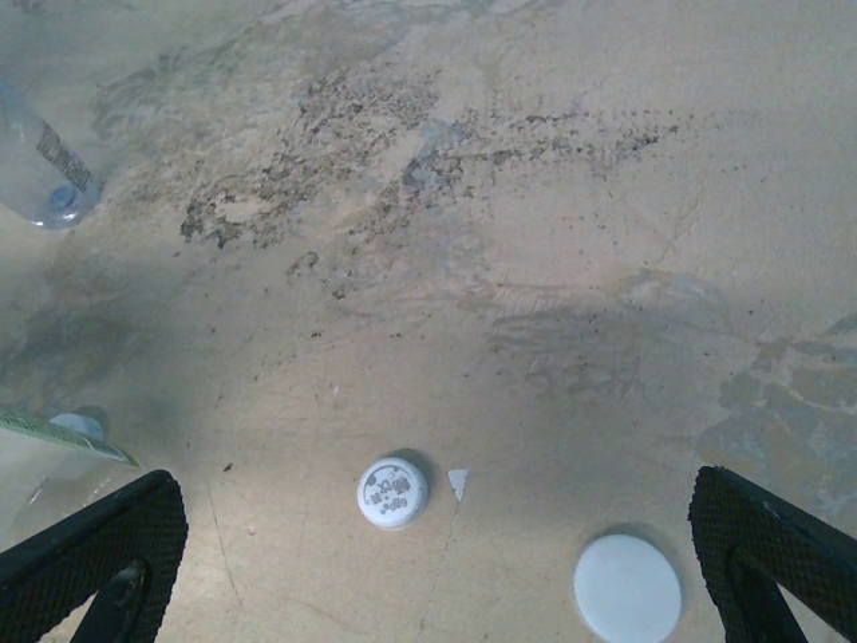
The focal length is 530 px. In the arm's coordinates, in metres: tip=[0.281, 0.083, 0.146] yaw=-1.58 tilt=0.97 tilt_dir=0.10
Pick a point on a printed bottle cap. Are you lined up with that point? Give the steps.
Printed bottle cap: at (391, 492)
Where the gripper would land, going straight down: (492, 548)
Error right in the image ≈ -0.041 m
Error up in the image ≈ 0.023 m
Image right, in the arm's axes = (cos(yaw), sin(yaw)) = (cos(-1.58), sin(-1.58)) = (-0.009, -1.000)
Image up, in the arm's axes = (-sin(yaw), cos(yaw)) = (1.000, -0.009)
Move = error right · image right + error up · image up = -0.041 · (-0.009, -1.000) + 0.023 · (1.000, -0.009) = (0.023, 0.041) m
New position = tip + move = (0.281, 0.083) + (0.023, 0.041) = (0.304, 0.124) m
Distance to move = √(0.023² + 0.041²) = 0.047 m
Lined up (within 0.02 m)? 0.047 ≥ 0.02, so no
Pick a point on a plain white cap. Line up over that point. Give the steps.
Plain white cap: at (628, 587)
Where the gripper would land, going straight down: (492, 548)
Error right in the image ≈ 0.053 m
Error up in the image ≈ -0.016 m
Image right, in the arm's axes = (cos(yaw), sin(yaw)) = (cos(-1.58), sin(-1.58)) = (-0.009, -1.000)
Image up, in the arm's axes = (-sin(yaw), cos(yaw)) = (1.000, -0.009)
Move = error right · image right + error up · image up = 0.053 · (-0.009, -1.000) + (-0.016) · (1.000, -0.009) = (-0.016, -0.053) m
New position = tip + move = (0.281, 0.083) + (-0.016, -0.053) = (0.265, 0.030) m
Distance to move = √((-0.016)² + (-0.053)²) = 0.055 m
Lined up to begin with (within 0.02 m)? 0.055 ≥ 0.02, so no
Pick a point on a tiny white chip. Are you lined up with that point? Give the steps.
Tiny white chip: at (458, 484)
Where the gripper would land, going straight down: (492, 548)
Error right in the image ≈ -0.013 m
Error up in the image ≈ 0.027 m
Image right, in the arm's axes = (cos(yaw), sin(yaw)) = (cos(-1.58), sin(-1.58)) = (-0.009, -1.000)
Image up, in the arm's axes = (-sin(yaw), cos(yaw)) = (1.000, -0.009)
Move = error right · image right + error up · image up = -0.013 · (-0.009, -1.000) + 0.027 · (1.000, -0.009) = (0.027, 0.013) m
New position = tip + move = (0.281, 0.083) + (0.027, 0.013) = (0.308, 0.096) m
Distance to move = √(0.027² + 0.013²) = 0.030 m
Lined up (within 0.02 m)? 0.030 ≥ 0.02, so no
